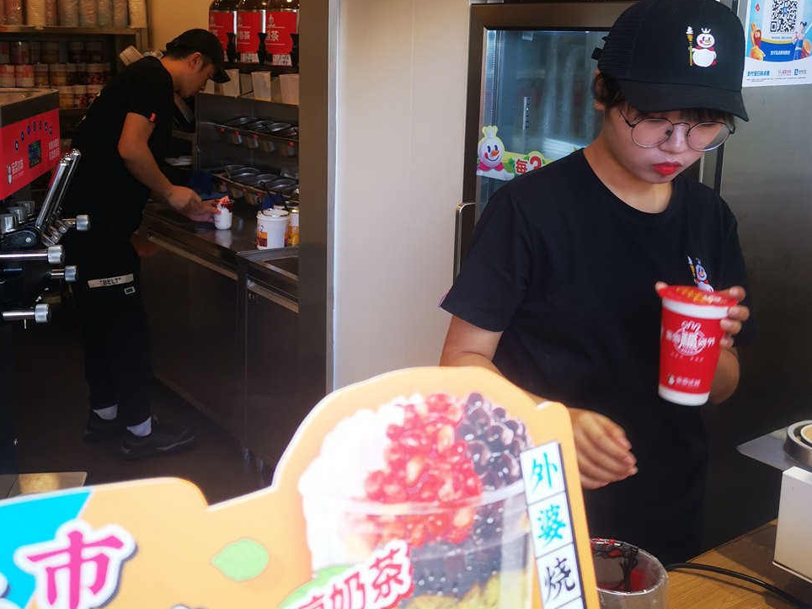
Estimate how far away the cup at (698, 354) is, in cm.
115.0
